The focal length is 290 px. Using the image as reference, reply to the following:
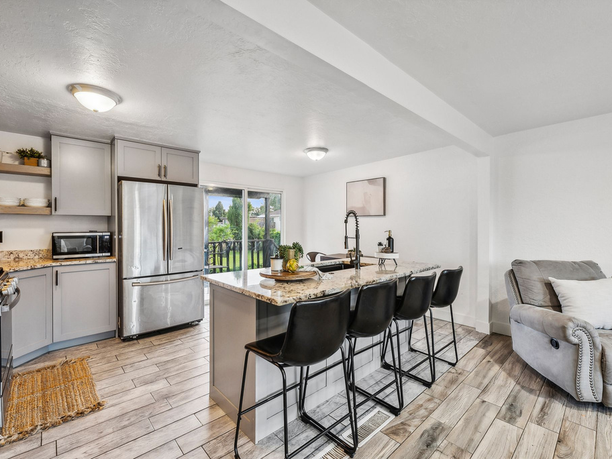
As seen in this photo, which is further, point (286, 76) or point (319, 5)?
point (286, 76)

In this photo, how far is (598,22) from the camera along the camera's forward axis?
161cm

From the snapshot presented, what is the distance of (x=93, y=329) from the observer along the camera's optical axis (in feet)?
11.1

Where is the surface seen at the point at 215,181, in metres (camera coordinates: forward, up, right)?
(5.00, 0.83, -1.55)

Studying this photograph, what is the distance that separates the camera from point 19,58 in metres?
1.89

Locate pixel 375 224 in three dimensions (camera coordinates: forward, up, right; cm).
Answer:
(490, 9, 117)

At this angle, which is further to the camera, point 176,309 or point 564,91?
point 176,309

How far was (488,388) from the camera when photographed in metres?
2.36

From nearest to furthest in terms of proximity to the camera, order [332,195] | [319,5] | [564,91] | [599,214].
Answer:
[319,5] → [564,91] → [599,214] → [332,195]

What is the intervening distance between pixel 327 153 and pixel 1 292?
3.67 m

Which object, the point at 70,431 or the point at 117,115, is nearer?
the point at 70,431

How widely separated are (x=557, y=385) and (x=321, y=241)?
4.03 meters

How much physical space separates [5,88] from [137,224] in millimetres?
1641

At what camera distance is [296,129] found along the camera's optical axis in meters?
3.28

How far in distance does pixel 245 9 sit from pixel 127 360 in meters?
3.22

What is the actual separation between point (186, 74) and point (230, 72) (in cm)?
32

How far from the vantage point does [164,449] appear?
1742 millimetres

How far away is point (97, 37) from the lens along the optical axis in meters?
1.68

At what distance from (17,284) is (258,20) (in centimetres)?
331

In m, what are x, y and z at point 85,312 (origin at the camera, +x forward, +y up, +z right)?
(3.31, -0.94, -2.50)

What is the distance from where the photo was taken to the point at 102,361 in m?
2.91

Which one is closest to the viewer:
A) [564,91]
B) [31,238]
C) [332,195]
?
[564,91]

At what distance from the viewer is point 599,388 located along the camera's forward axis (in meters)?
2.01
